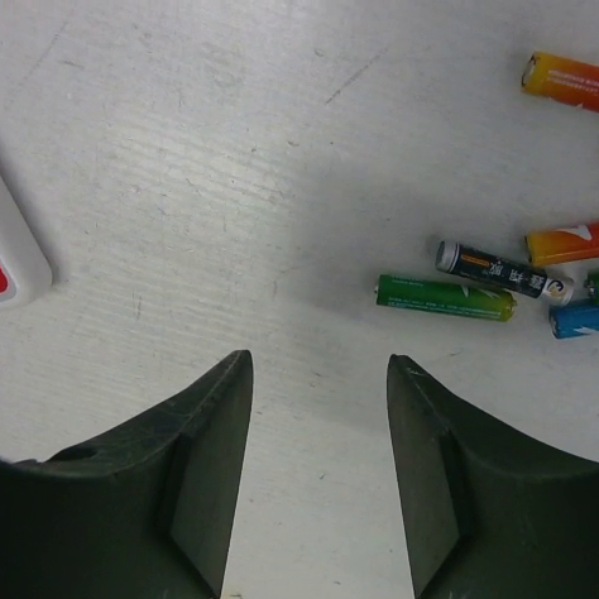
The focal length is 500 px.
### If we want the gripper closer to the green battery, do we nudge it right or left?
right

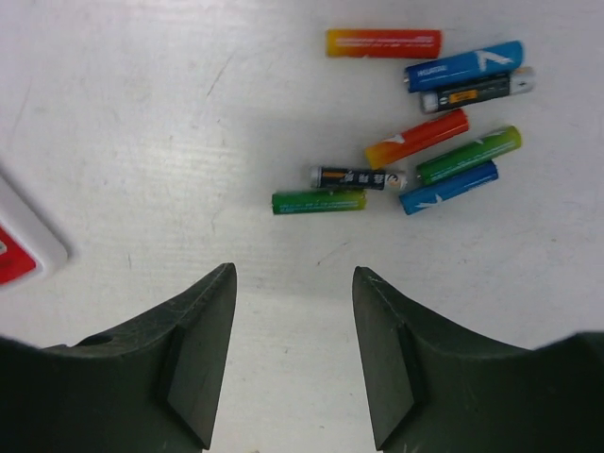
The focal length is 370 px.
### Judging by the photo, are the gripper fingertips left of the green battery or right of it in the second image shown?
left

